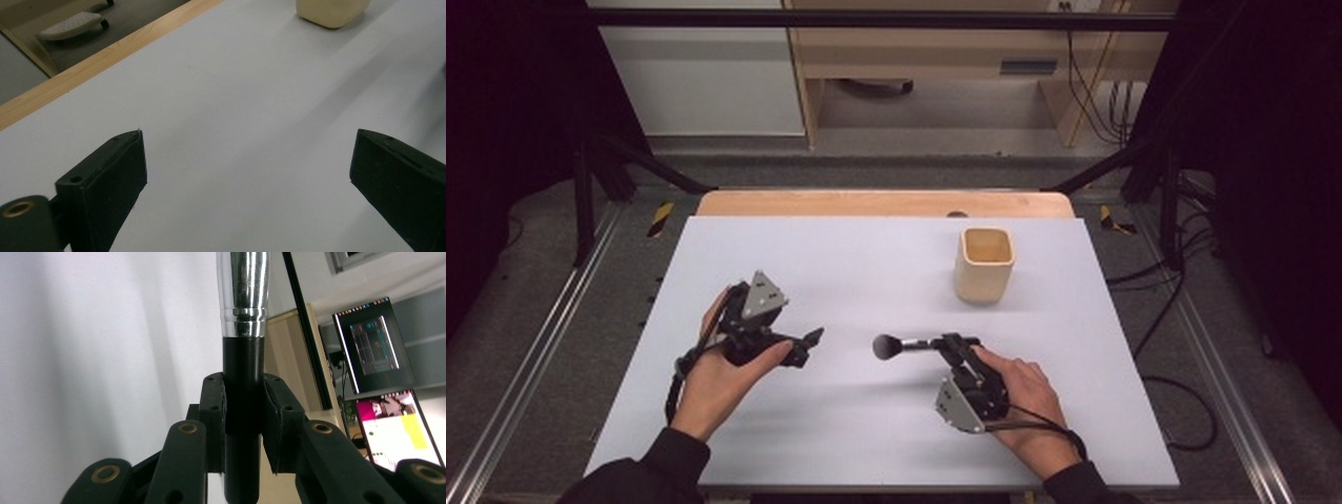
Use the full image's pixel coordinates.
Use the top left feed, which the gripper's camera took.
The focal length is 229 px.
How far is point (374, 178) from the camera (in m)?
0.084
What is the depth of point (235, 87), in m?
0.285
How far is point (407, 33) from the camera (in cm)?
29.2
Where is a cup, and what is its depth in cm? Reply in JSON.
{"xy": [331, 11], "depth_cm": 29.6}
